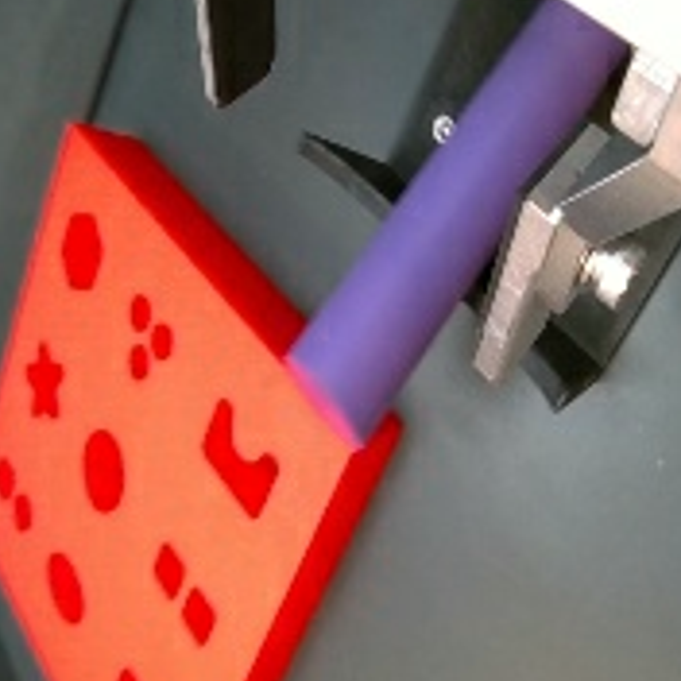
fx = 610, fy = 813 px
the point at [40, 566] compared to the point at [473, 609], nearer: point at [473, 609]
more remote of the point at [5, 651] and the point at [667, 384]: point at [5, 651]
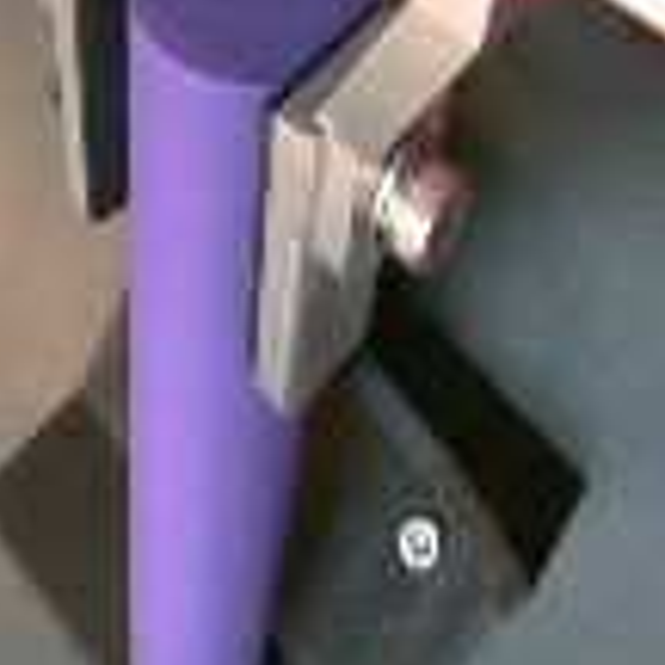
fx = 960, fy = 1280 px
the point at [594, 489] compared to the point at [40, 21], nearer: point at [594, 489]
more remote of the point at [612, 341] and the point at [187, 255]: point at [612, 341]
